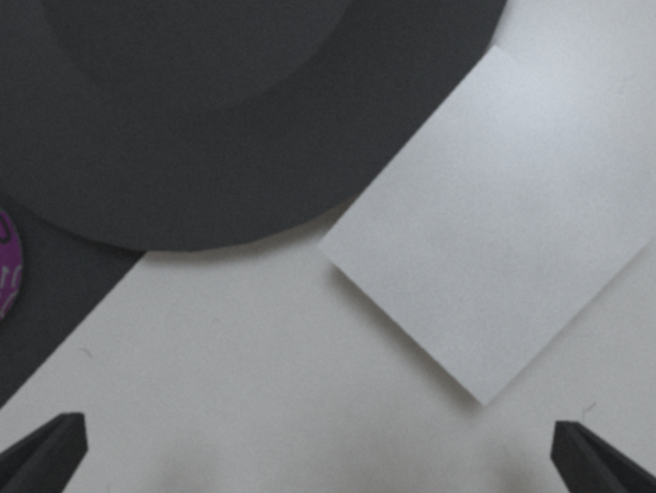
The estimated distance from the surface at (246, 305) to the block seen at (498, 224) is 0.09 meters.
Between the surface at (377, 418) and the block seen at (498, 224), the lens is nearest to the block seen at (498, 224).
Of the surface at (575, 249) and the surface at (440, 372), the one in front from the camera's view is the surface at (575, 249).
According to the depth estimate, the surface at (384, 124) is 0.17 meters from the camera.
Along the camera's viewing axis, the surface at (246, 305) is 0.19 meters out.
